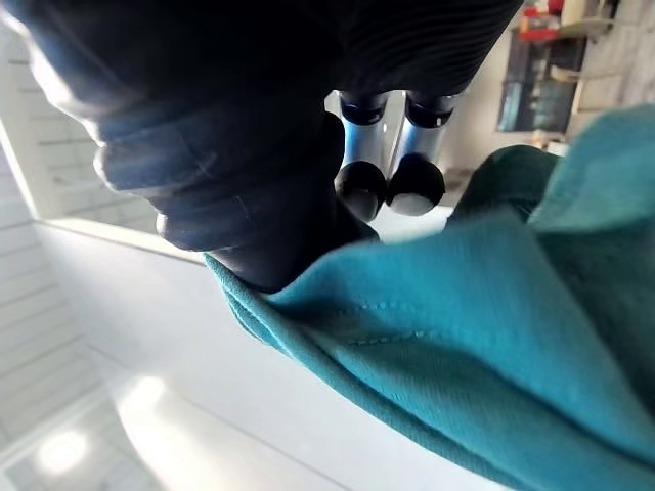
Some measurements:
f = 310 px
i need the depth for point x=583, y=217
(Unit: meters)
~0.062 m.
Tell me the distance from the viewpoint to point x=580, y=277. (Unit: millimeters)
~63 mm.
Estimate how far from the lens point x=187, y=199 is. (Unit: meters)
~0.058 m.
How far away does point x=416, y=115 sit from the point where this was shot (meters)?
~0.118 m.
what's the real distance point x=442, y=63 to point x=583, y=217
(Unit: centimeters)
~4.3 cm.
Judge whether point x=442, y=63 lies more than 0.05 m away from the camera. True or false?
True.
